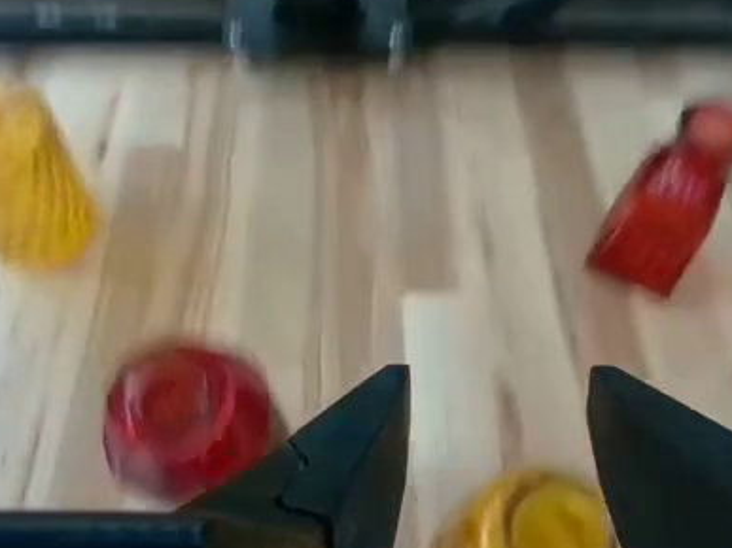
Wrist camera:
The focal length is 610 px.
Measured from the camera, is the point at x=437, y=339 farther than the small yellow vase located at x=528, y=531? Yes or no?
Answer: Yes
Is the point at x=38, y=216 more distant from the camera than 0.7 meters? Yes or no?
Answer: No
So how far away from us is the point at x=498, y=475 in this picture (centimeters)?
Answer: Approx. 29.0 centimeters
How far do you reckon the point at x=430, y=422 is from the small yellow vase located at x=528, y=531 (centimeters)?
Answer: Approx. 12.7 centimeters
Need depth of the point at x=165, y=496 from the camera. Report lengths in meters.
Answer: Approx. 0.185 meters
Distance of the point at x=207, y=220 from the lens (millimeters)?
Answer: Approx. 373 millimeters
